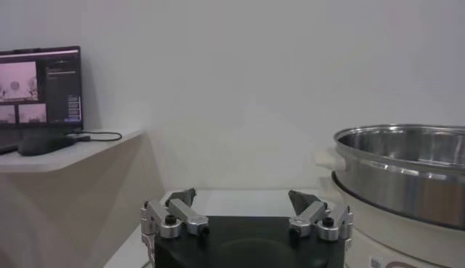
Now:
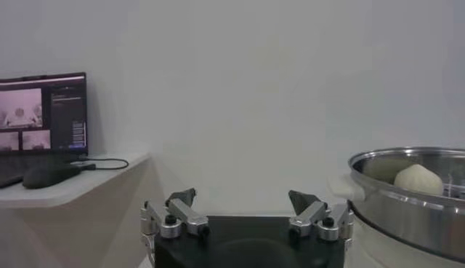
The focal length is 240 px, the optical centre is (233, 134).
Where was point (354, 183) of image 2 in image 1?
[337, 154]
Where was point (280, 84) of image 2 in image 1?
[274, 61]
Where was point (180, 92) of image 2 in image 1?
[175, 68]
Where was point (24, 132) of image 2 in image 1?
[20, 106]
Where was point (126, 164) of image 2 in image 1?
[120, 136]
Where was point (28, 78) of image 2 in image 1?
[21, 51]
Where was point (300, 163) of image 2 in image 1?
[292, 141]
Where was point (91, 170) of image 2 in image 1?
[85, 141]
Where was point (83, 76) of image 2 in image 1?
[77, 50]
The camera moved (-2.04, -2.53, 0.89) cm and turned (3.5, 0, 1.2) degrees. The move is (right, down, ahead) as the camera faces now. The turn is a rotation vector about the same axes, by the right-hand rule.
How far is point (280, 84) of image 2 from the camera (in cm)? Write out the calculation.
In image 1: (274, 61)
Lens distortion: small
Corrected for the turn = (274, 61) rotated by (-3.5, 0, -1.2) degrees = (272, 76)
Parallax in x = 272 - 280 = -8 px, too small to triangulate
Depth: about 68.3 cm
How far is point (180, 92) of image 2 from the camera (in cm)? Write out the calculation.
In image 1: (175, 68)
Lens distortion: small
Corrected for the turn = (175, 68) rotated by (-3.5, 0, -1.2) degrees = (175, 85)
Parallax in y = 85 - 92 = -7 px, too small to triangulate
Depth: about 72.1 cm
